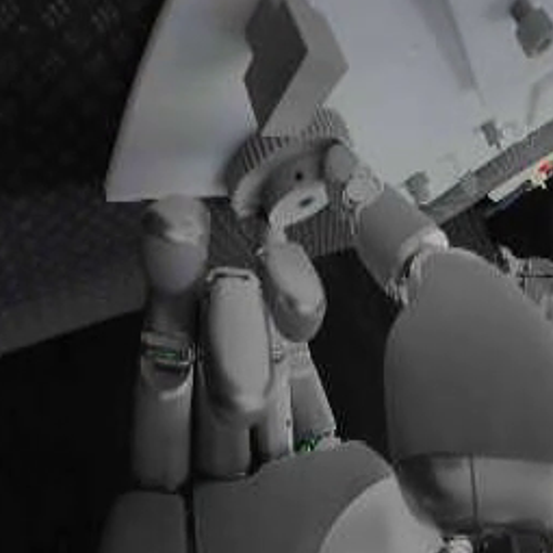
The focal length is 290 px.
Which has the larger distance to the camera, the small block @ <287, 42> or the small gear @ <278, 176>? -> small gear
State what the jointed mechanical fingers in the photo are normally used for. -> Grasping and handling objects
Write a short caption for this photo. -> Robot hand gripping a ridged round part
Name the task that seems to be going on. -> Handling a gear-like part at a board
